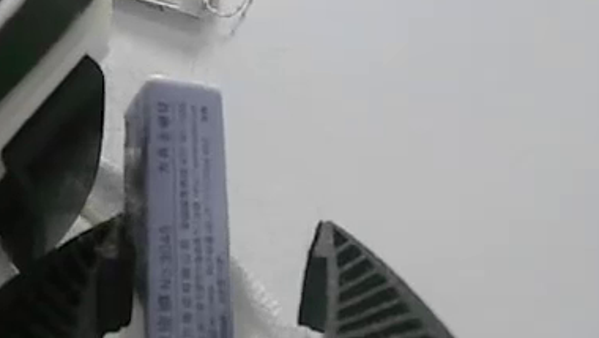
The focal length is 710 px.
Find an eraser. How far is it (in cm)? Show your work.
Location: (178, 237)
Endpoints: (140, 256), (230, 252)
Size in the image = √((230 − 140)² + (256 − 252)²) = 90 px
Real size ≈ 1.6 cm
Distance from the camera = focal length × real size ÷ size in the image = 710 × 1.6 ÷ 90 = 12.6 cm
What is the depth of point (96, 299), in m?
0.115
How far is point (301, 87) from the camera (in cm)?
53.4
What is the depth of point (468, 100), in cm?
44.8
